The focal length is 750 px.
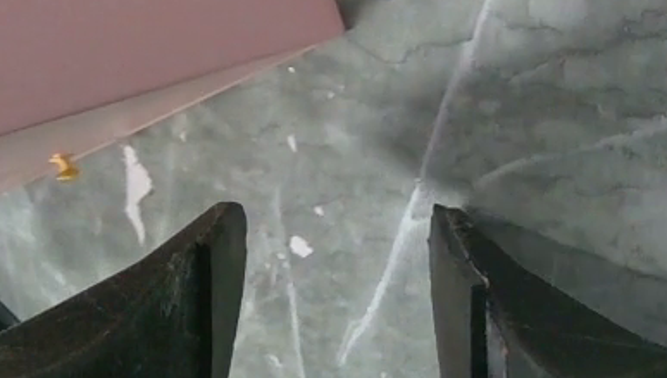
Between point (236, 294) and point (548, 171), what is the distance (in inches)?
2.47

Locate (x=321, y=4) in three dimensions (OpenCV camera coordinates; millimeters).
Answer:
(-2, -38, 152)

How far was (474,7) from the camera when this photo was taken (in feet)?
0.429

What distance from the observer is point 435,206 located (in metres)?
0.143

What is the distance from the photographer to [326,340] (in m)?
0.201

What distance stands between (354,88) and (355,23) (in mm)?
15

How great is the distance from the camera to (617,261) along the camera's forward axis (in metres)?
0.128

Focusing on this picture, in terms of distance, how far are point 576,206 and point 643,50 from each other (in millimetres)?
31

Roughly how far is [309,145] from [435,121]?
0.040 metres

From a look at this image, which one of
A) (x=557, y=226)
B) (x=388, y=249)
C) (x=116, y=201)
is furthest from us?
(x=116, y=201)

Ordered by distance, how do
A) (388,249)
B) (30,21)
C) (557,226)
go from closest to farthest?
1. (30,21)
2. (557,226)
3. (388,249)

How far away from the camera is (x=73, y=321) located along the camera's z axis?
0.302ft

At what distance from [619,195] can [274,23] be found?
0.071 meters

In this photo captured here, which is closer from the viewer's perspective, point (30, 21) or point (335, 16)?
point (30, 21)

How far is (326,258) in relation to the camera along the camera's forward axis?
18.9 cm

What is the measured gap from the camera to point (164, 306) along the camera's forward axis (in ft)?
0.325

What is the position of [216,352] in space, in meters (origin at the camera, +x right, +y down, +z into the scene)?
(-0.019, 0.026, 0.124)

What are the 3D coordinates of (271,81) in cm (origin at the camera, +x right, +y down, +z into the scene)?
(-1.5, -2.6, 18.0)

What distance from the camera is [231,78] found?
0.160 meters

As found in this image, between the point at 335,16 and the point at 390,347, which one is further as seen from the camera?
the point at 390,347

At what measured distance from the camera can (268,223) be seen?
0.665 ft

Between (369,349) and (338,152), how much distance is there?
5.2 cm

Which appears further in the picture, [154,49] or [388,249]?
[388,249]
